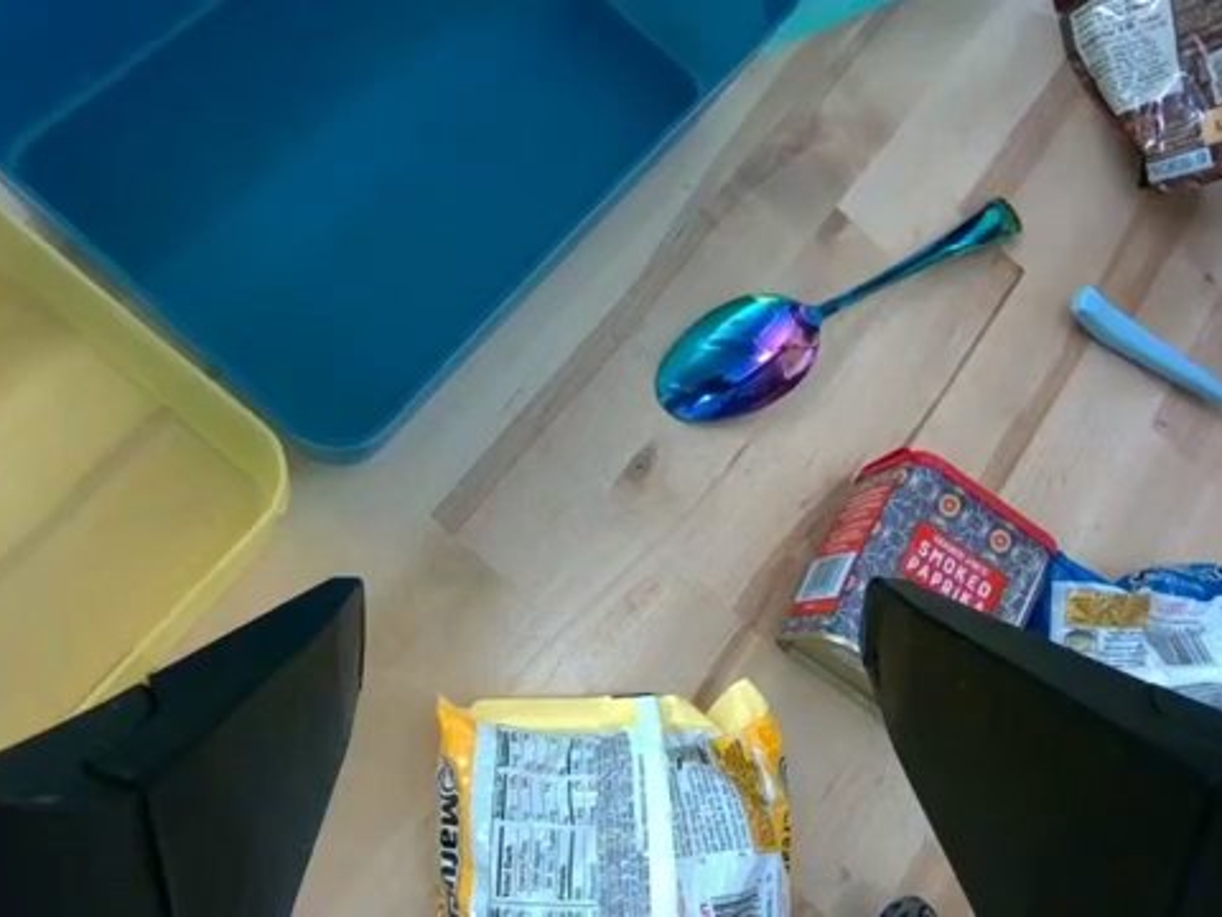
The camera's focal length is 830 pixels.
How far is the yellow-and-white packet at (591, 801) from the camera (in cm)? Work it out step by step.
Real size: about 11.2 cm
Opposite edges: (438, 804), (786, 798)
Apparent size = sqrt((786 - 438)^2 + (804 - 798)^2) = 348 px
Depth = focal length * real size / apparent size = 830 * 11.2 / 348 = 26.7 cm
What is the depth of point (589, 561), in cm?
30.2
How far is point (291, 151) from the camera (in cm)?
31.4
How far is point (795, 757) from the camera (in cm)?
30.1
